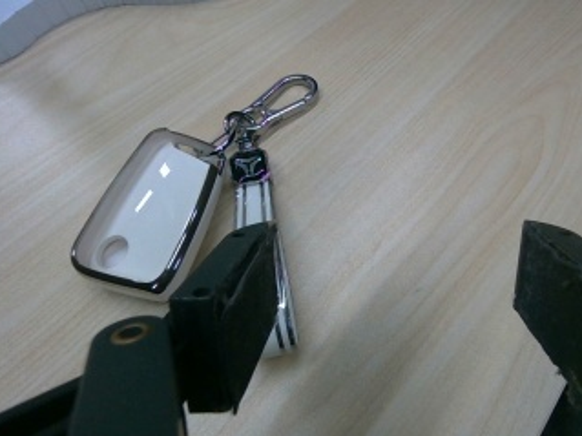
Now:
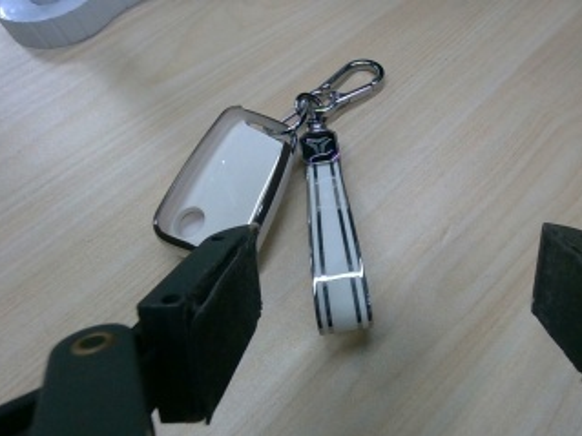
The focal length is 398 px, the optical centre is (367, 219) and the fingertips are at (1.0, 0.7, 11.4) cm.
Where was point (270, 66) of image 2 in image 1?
[202, 85]
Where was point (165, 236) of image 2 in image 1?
[83, 268]
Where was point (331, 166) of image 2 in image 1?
[261, 187]
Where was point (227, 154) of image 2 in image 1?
[153, 178]
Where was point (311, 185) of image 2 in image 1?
[239, 207]
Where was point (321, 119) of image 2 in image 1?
[253, 137]
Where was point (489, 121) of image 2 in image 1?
[423, 132]
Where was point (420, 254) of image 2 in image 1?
[352, 271]
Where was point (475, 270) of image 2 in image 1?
[407, 285]
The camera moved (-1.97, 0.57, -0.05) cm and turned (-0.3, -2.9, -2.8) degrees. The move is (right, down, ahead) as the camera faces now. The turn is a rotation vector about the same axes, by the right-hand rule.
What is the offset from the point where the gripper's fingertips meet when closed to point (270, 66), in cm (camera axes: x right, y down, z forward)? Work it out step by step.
Match in image 1: (202, 85)
Lens distortion: small
With the camera's turn undone = (202, 85) rotated by (0.3, 2.9, 2.8) degrees = (231, 78)
Disparity in x = 231 − 270 = -39 px
Pixels from centre = 231 − 367 = -136 px
Depth = (focal length × move right − pixels from centre × move ahead) ÷ disparity = (398 × (-1.97) − (-136) × (-0.05)) ÷ (-39) = (-784.06 − 6.8) ÷ (-39) = -790.86 ÷ (-39) = 20.3 cm
Right of the camera = (x − centre x) × depth ÷ focal length = (270 − 367) × 20.3 ÷ 398 = -4.9 cm
Down from the camera = (y − centre y) × depth ÷ focal length = (66 − 219) × 20.3 ÷ 398 = -7.8 cm
Offset = (right, down, depth) − fingertips = (-4.9, -7.8, 20.3) − (1.0, 0.7, 11.4) = (-5.9, -8.5, 8.9) cm
Between the fingers? no
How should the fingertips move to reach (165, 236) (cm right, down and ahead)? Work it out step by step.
Match in image 1: (83, 268)
Lens distortion: small
With the camera's turn undone = (83, 268) rotated by (0.3, 2.9, 2.8) degrees = (111, 251)
Disparity in x = 111 − 165 = -54 px
Pixels from centre = 111 − 367 = -256 px
Depth = (focal length × move right − pixels from centre × move ahead) ÷ disparity = (398 × (-1.97) − (-256) × (-0.05)) ÷ (-54) = (-784.06 − 12.8) ÷ (-54) = -796.86 ÷ (-54) = 14.8 cm
Right of the camera = (x − centre x) × depth ÷ focal length = (165 − 367) × 14.8 ÷ 398 = -7.5 cm
Down from the camera = (y − centre y) × depth ÷ focal length = (236 − 219) × 14.8 ÷ 398 = 0.6 cm
Offset = (right, down, depth) − fingertips = (-7.5, 0.6, 14.8) − (1.0, 0.7, 11.4) = (-8.5, -0.1, 3.4) cm
Between the fingers? no
